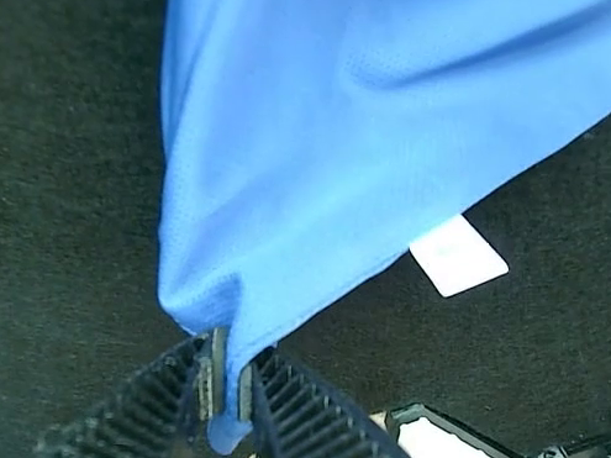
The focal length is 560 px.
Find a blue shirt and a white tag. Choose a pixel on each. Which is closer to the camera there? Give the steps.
Blue shirt: pixel (365, 127), depth ≈ 14.3 cm
White tag: pixel (458, 256), depth ≈ 18.9 cm
Comparison: 14.3 < 18.9
Answer: blue shirt
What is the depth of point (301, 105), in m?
0.139
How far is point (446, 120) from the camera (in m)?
0.144
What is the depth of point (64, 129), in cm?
15.6
